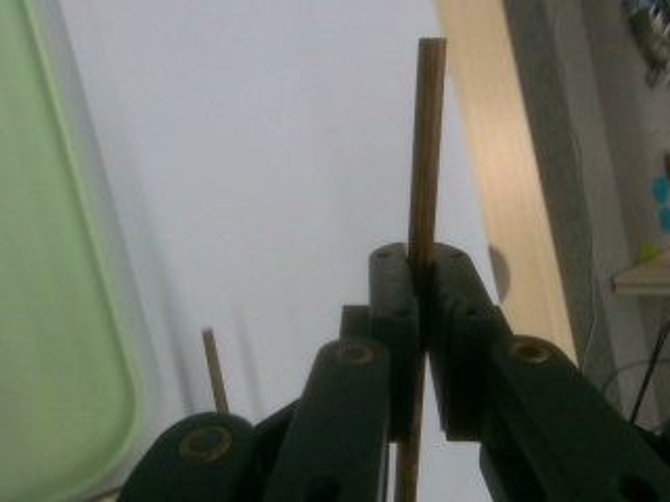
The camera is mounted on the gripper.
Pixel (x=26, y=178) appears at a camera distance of 205 millimetres.
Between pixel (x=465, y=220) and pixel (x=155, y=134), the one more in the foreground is pixel (x=155, y=134).
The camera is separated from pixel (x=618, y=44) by 1406 millimetres.
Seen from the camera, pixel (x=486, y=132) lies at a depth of 343 millimetres.
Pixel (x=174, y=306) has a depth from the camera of 230 millimetres.
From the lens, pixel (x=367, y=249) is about 279 millimetres away.
